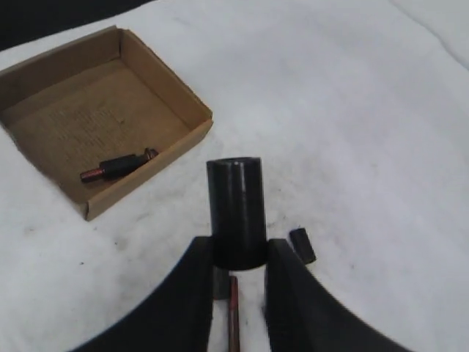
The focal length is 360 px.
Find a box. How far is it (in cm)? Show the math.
Pixel: (97, 99)
Opposite edges: (28, 159), (162, 61)
Size in the image = √((162 − 28)² + (159 − 61)²) = 166 px
Real size ≈ 16.4 cm
Depth = focal length × real size / size in the image = 360 × 16.4 / 166 = 35.6 cm
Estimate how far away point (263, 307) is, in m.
0.335
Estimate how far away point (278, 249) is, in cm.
10.5
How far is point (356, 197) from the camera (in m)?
0.435
